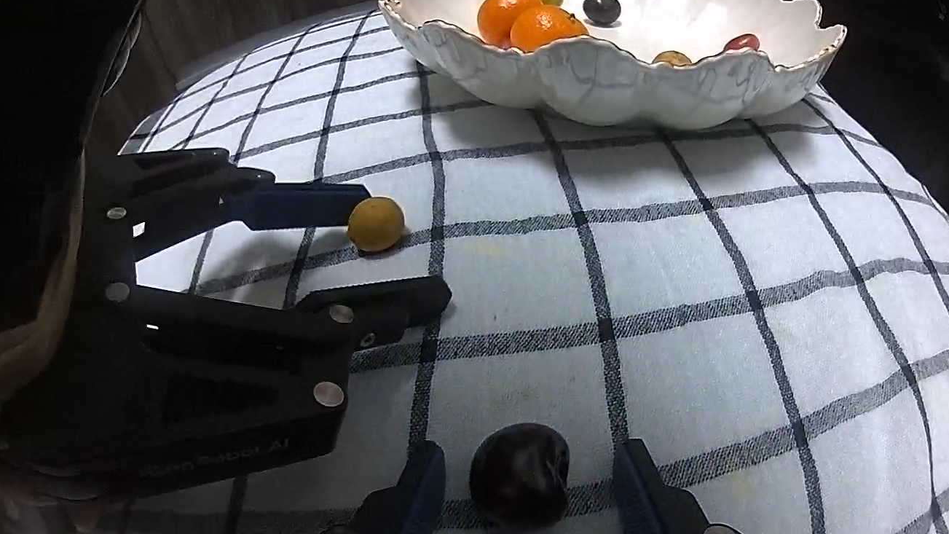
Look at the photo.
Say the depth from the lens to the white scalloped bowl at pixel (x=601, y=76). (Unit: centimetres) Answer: about 15.0 centimetres
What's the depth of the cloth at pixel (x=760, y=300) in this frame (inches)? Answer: about 6.1 inches
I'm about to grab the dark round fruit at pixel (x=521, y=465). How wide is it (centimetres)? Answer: about 2.5 centimetres
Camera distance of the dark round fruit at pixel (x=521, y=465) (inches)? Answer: about 4.2 inches
